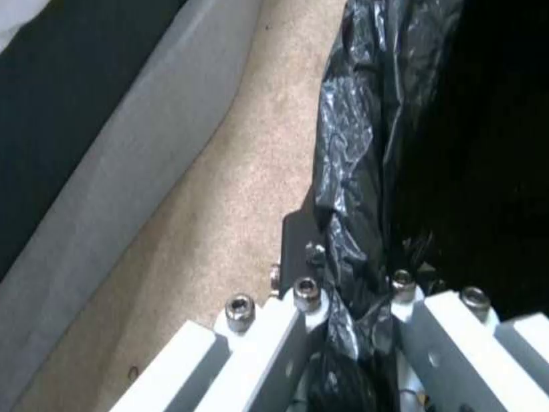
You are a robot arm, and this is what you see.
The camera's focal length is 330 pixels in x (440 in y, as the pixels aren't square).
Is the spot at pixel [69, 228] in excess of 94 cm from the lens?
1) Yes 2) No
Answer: 2)
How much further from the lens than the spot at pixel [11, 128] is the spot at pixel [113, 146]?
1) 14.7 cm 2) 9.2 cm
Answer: 1)
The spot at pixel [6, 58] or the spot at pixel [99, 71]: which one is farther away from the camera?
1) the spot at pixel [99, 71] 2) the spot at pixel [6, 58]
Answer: 1)
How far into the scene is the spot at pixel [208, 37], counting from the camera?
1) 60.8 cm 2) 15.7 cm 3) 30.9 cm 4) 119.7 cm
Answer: 1)
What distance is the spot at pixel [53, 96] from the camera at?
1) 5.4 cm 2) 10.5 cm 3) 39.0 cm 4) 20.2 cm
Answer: 3)
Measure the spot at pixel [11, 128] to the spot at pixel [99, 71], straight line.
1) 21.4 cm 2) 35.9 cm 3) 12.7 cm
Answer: 3)
